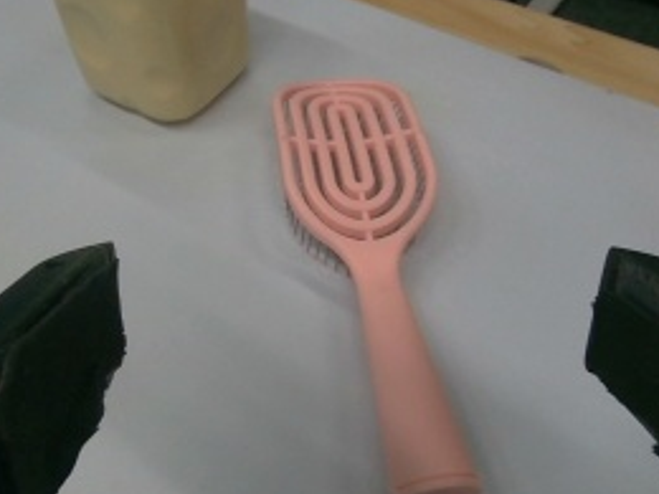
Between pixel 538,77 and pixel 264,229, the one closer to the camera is pixel 264,229.
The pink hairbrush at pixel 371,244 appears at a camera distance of 9.6in.
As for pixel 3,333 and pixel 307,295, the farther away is pixel 307,295.
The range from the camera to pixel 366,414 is 8.8in.
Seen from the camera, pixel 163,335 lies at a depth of 9.5in.
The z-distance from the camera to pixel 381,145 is 10.6in.
